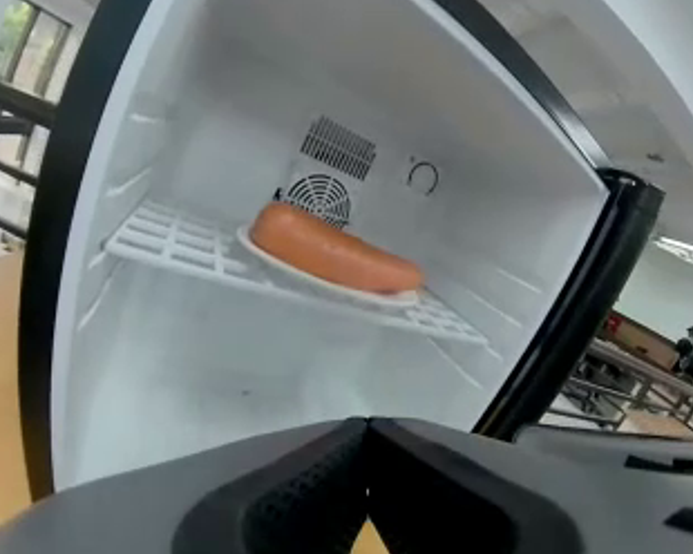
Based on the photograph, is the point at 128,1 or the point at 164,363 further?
the point at 164,363

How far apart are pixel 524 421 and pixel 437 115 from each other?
314mm

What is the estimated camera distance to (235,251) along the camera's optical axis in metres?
0.250

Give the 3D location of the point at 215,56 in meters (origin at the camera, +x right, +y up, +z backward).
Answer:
(-0.124, 0.203, -0.267)

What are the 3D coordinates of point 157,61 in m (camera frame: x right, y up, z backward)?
(-0.087, 0.096, -0.124)

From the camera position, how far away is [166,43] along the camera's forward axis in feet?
0.403

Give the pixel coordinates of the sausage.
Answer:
[329,253]

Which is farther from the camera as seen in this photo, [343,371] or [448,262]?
[343,371]

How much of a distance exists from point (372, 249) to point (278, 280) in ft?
0.262

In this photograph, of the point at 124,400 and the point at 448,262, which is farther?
the point at 448,262

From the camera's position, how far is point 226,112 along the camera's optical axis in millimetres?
295

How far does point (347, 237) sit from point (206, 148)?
175 mm

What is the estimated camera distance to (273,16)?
199 millimetres

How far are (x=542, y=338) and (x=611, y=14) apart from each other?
1320mm

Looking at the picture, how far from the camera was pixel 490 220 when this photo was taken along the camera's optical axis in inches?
14.30

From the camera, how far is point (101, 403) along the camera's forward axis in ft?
0.901

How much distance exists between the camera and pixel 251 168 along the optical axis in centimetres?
32.8

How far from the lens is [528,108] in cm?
18.7
